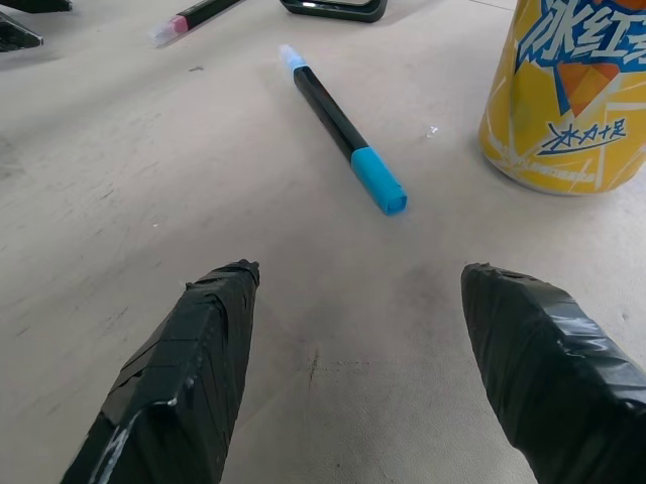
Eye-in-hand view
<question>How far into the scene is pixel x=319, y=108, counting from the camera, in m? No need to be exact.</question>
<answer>0.19 m</answer>
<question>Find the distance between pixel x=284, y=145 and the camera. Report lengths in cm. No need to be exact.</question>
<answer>18 cm</answer>
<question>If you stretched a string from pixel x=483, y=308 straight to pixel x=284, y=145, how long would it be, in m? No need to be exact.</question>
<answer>0.11 m</answer>
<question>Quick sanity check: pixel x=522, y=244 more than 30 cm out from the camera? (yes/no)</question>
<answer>no</answer>
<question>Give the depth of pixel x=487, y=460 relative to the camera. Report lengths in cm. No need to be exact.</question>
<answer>9 cm</answer>
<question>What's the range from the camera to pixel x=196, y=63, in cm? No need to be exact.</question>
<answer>23 cm</answer>
